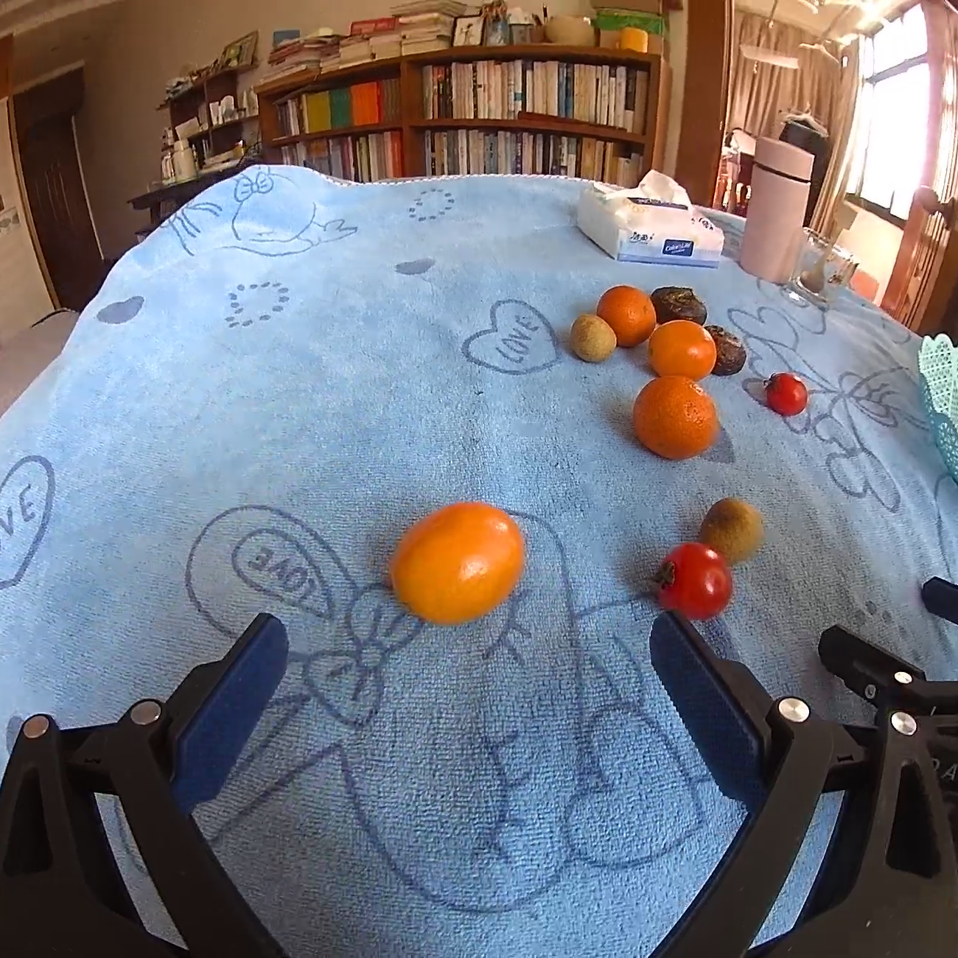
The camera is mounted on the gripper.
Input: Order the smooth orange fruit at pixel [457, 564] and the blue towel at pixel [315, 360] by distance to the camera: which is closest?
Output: smooth orange fruit
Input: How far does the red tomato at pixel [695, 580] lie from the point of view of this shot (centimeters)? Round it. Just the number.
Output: 14
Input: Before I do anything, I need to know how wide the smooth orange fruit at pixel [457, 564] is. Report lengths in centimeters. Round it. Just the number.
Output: 4
